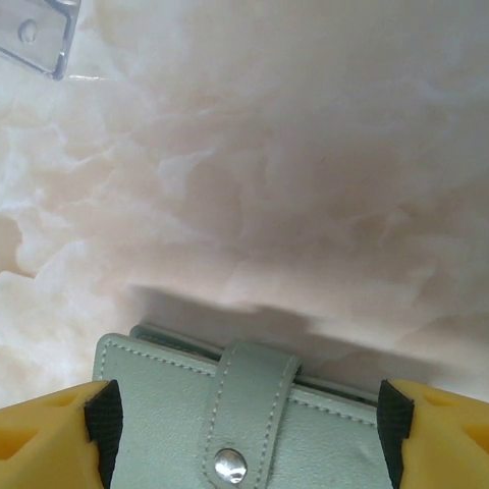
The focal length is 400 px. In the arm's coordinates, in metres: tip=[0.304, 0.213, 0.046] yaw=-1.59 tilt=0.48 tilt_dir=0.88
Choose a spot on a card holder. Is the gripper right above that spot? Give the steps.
Card holder: pixel (257, 429)
Going straight down, the gripper lands at: (277, 364)
Error right in the picture ≈ -0.005 m
Error up in the picture ≈ -0.017 m
Picture right, in the arm's axes = (cos(yaw), sin(yaw)) = (cos(-1.59), sin(-1.59)) = (-0.019, -1.000)
Picture up, in the arm's axes = (-sin(yaw), cos(yaw)) = (1.000, -0.019)
Move = error right × picture right + error up × picture up = -0.005 × (-0.019, -1.000) + (-0.017) × (1.000, -0.019) = (-0.017, 0.005) m
Goal = tip + move = (0.304, 0.213) + (-0.017, 0.005) = (0.287, 0.218) m
Length of the move = √((-0.017)² + 0.005²) = 0.018 m
Lined up (within 0.02 m)? 0.018 < 0.02, so yes
